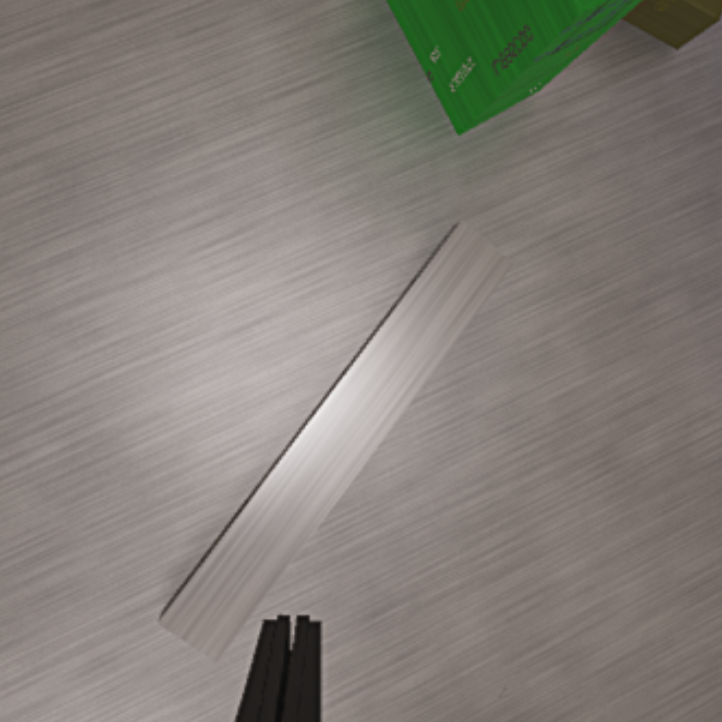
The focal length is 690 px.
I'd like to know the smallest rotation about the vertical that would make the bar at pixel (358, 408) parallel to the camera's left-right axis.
about 53°

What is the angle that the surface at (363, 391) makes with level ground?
about 0°

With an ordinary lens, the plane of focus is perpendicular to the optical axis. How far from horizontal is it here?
about 10°

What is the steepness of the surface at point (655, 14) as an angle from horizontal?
about 90°

